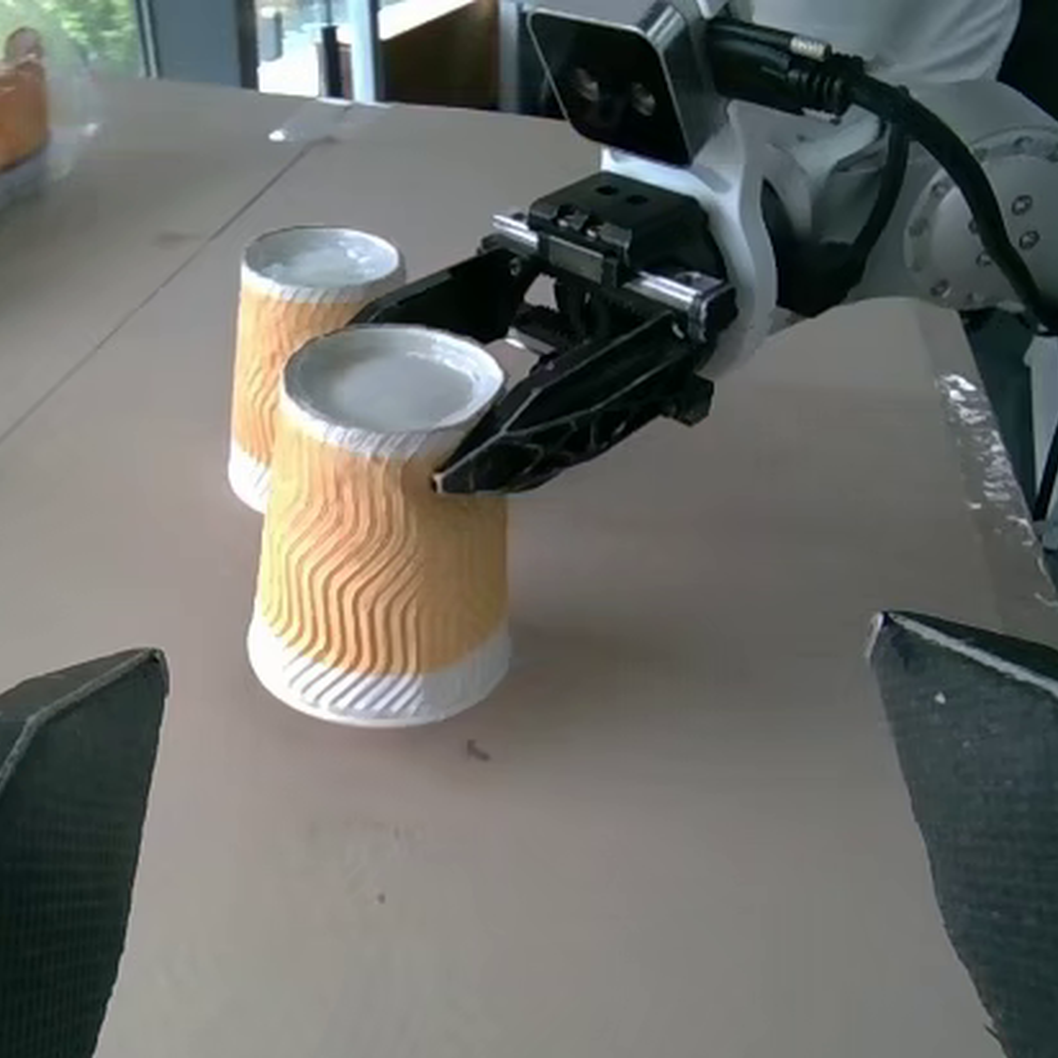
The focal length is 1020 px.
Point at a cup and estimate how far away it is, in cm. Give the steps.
Pixel: (378, 630)
Edge pixels: (378, 327), (378, 725)
Apparent size = 725 - 327 = 398 px
True size ≈ 10.8 cm
Depth = focal length × true size / apparent size = 1020 × 10.8 / 398 = 27.7 cm
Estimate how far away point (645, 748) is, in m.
0.283
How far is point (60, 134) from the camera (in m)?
0.577
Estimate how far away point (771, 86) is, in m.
0.247
